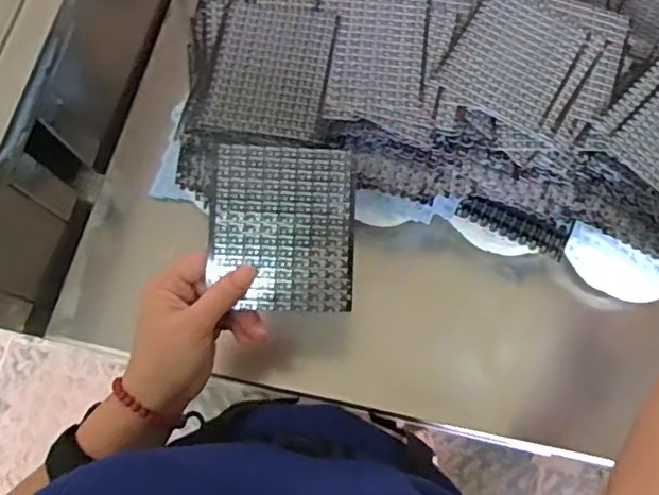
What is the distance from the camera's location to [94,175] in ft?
2.166

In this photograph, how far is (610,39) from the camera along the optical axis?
0.530 meters

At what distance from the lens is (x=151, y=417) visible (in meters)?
0.428

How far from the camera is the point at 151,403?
420 millimetres

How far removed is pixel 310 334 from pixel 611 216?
0.379 meters

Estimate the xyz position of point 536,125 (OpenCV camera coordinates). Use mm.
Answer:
(176, -104, 508)

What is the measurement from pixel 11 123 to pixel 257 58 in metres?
0.207

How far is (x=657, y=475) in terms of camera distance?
0.392m

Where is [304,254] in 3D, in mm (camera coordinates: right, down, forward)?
(-18, 5, 449)

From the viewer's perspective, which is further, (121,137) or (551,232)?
(121,137)

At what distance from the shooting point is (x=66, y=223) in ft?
2.083

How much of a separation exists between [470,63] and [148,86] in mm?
367

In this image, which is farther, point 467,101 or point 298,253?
point 467,101

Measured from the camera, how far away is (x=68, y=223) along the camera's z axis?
25.02 inches

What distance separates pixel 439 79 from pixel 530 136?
92mm

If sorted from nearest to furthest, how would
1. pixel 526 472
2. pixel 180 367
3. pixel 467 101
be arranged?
pixel 180 367 < pixel 467 101 < pixel 526 472

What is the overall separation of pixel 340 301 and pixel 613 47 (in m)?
0.340

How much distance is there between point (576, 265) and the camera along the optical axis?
0.599m

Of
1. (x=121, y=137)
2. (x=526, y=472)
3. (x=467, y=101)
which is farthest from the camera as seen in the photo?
(x=526, y=472)

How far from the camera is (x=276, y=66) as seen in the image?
535 millimetres

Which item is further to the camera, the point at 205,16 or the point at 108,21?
the point at 108,21

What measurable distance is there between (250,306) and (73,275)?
0.274m

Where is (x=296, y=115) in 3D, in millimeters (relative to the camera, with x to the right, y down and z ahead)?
(-28, -113, 526)
